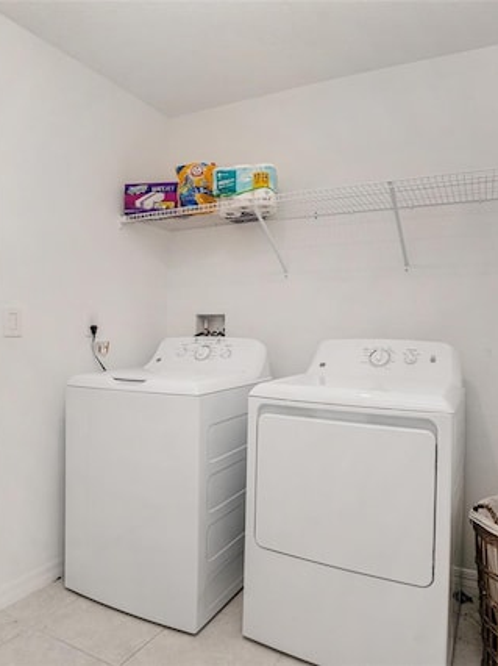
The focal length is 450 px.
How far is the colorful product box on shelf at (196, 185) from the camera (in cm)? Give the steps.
Edge pixels: (195, 162), (195, 207)
Real span ≈ 23.5 cm
Span in pixels = 207 − 162 = 45 px
Depth = focal length × real span ÷ span in pixels = 450 × 23.5 ÷ 45 = 235.0 cm
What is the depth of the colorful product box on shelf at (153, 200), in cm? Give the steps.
Edge pixels: (122, 199), (177, 197)
Real span ≈ 29.5 cm
Span in pixels = √((177 − 122)² + (199 − 197)²) = 55 px
Depth = focal length × real span ÷ span in pixels = 450 × 29.5 ÷ 55 = 241.4 cm
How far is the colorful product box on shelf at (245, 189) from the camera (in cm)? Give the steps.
Edge pixels: (212, 191), (276, 191)
Real span ≈ 31.1 cm
Span in pixels = 276 − 212 = 64 px
Depth = focal length × real span ÷ span in pixels = 450 × 31.1 ÷ 64 = 218.7 cm
